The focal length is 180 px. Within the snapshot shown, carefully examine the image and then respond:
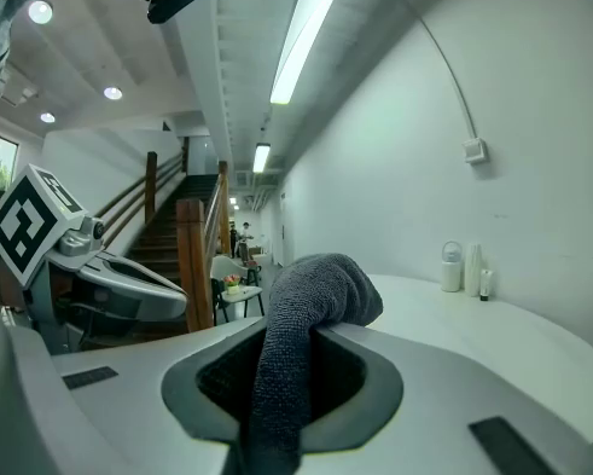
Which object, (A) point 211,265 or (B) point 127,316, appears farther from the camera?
(A) point 211,265

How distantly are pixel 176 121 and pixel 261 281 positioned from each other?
5253 mm

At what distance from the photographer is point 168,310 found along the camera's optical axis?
0.456 ft

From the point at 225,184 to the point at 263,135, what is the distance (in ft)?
3.56

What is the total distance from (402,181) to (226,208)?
2.86 metres

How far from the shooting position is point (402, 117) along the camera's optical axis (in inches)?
34.60

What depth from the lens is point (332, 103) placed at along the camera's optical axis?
1626mm

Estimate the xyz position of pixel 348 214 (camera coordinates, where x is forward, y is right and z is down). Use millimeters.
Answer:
(1592, 465, -203)

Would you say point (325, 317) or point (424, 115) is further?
point (424, 115)

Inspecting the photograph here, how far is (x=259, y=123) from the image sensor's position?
232.9 cm

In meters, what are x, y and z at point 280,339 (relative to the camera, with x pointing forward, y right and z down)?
(0.081, -0.007, 0.049)

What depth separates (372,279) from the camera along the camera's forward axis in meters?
0.99

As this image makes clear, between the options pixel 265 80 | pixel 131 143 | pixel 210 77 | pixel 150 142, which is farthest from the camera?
pixel 150 142

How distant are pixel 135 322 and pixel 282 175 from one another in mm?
4157

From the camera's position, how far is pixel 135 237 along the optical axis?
2.25 m

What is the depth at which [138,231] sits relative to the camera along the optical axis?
2.33m

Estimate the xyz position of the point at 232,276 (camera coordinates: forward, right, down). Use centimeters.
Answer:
(175.9, -64.4, 39.5)

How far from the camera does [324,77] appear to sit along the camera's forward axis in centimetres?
151.1

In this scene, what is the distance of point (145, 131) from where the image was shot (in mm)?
2520

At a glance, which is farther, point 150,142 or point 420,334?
point 150,142

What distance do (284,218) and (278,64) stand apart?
3176mm

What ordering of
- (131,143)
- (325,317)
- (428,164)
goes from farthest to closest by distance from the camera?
(131,143) > (428,164) > (325,317)

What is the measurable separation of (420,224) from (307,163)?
1.97m
